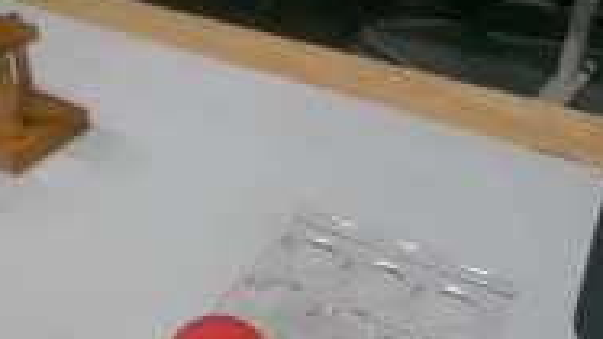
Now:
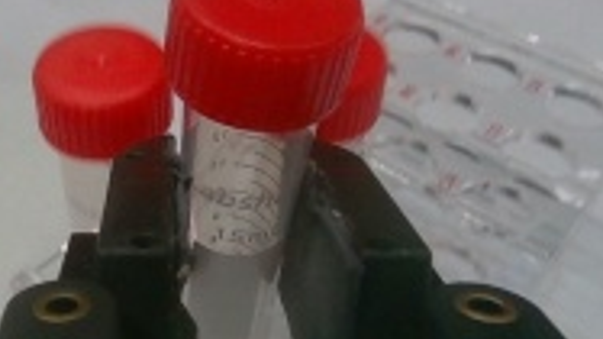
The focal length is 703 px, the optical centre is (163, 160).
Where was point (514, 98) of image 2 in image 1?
[402, 304]
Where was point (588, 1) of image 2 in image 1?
[473, 165]
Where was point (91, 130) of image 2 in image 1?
out of view
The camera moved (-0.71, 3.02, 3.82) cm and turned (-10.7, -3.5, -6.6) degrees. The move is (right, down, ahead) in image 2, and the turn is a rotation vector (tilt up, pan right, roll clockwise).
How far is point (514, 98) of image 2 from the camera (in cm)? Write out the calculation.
In image 1: (402, 304)
Lens distortion: small
Corrected for the turn = (402, 304) rotated by (10.7, 3.5, 6.6) degrees = (434, 201)
Parallax in y = 201 − 98 = 103 px
Pixels from centre = 201 − 160 = 41 px
Depth = (focal length × move down − pixels from centre × move ahead) / parallax = (703 × 3.02 − 41 × 3.82) / 103 = (2123.06 − 156.62) / 103 = 1966.44 / 103 = 19.1 cm
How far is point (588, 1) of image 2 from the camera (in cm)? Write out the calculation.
In image 1: (473, 165)
Lens distortion: small
Corrected for the turn = (473, 165) rotated by (10.7, 3.5, 6.6) degrees = (535, 71)
Parallax in y = 71 − 1 = 70 px
Pixels from centre = 71 − 160 = -89 px
Depth = (focal length × move down − pixels from centre × move ahead) / parallax = (703 × 3.02 − (-89) × 3.82) / 70 = (2123.06 − (-339.98)) / 70 = 2463.04 / 70 = 35.2 cm
